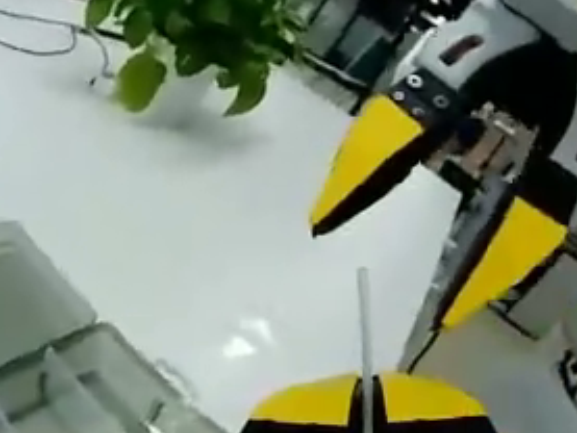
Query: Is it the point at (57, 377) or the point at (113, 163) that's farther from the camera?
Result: the point at (113, 163)
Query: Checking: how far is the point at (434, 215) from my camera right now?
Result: about 113.0cm
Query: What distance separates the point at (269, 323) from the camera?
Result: about 42.3cm
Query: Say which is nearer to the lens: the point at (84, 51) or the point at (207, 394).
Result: the point at (207, 394)
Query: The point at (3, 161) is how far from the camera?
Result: about 38.2cm
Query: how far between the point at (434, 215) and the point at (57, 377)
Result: about 104.8cm
